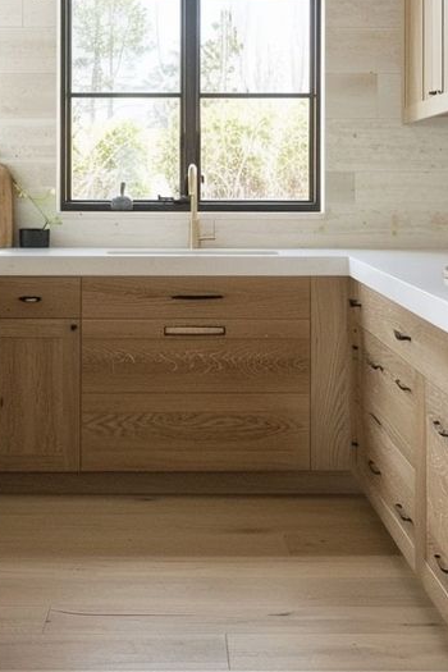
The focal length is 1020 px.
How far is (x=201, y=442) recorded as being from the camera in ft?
12.4

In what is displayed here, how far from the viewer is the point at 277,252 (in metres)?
3.98

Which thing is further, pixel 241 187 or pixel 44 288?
pixel 241 187

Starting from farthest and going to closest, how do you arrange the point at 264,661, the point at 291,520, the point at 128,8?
the point at 128,8 > the point at 291,520 > the point at 264,661

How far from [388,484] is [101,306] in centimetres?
118

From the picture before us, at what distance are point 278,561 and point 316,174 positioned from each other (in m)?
1.85

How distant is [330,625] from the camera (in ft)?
9.02

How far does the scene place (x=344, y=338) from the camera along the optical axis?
12.4ft

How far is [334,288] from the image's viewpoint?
3758mm

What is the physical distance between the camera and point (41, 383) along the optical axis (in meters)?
3.74

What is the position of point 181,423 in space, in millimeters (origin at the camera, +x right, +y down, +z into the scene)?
(-158, 311, 3772)

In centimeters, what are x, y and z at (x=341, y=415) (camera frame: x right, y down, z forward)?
(42, 28, 381)

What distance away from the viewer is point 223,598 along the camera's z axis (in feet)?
9.58

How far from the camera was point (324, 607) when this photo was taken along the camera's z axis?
287 cm

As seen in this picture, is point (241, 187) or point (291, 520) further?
point (241, 187)

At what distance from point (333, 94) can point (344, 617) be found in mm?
2288

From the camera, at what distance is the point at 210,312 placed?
3721mm

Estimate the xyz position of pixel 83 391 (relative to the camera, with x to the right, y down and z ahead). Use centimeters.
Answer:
(-51, 20, 374)

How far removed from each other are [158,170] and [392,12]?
1.20 m

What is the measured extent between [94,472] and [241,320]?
79cm

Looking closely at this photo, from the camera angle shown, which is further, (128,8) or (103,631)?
(128,8)

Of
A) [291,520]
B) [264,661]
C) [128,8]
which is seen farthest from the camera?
[128,8]

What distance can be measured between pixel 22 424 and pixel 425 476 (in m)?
1.60
